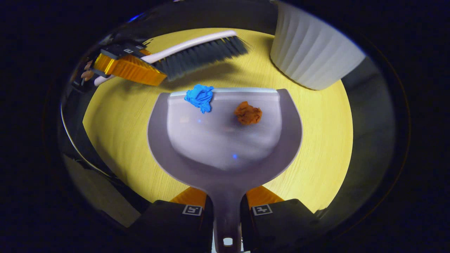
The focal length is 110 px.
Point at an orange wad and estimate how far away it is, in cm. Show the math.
Position in the image: (248, 113)
Edge pixels: (236, 108), (259, 121)
Apparent size = sqrt((259 - 236)^2 + (121 - 108)^2) = 26 px
Real size: about 4.0 cm
Distance from the camera = focal length * real size / apparent size = 110 * 4.0 / 26 = 16.9 cm
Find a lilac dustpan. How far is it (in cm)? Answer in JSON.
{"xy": [225, 151], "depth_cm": 16.1}
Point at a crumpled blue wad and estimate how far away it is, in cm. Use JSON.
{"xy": [200, 97], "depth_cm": 16.3}
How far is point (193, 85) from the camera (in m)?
0.22
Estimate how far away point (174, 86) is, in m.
0.22
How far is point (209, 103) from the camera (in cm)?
17.3
